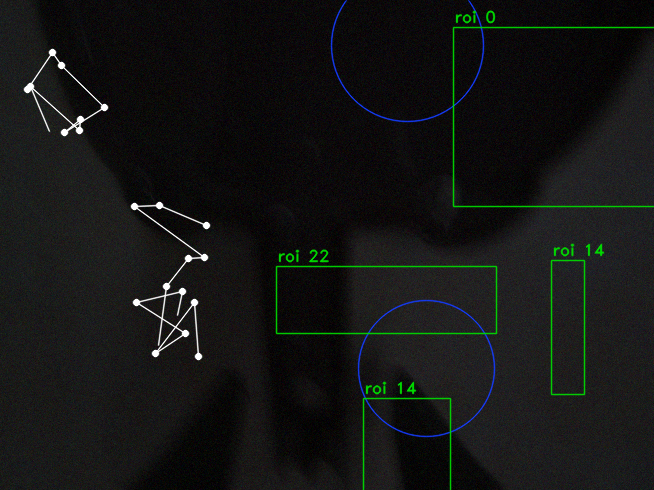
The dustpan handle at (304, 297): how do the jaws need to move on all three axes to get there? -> left: 2 mm, then up: 23 mm, then forward: 20 mm
